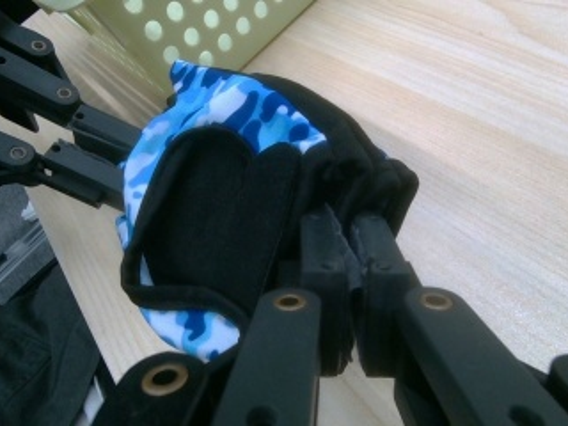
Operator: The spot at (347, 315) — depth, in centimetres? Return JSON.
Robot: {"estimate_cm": 7.7}
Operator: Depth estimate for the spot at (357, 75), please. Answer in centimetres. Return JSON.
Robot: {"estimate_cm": 20.6}
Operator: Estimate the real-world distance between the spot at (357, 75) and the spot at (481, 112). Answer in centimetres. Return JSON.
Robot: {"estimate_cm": 6.9}
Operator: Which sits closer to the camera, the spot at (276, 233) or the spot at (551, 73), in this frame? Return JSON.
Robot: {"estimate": "spot at (276, 233)"}
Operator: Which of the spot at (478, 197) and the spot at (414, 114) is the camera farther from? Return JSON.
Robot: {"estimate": "spot at (414, 114)"}
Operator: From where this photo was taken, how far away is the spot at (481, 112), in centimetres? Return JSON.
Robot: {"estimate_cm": 16.6}
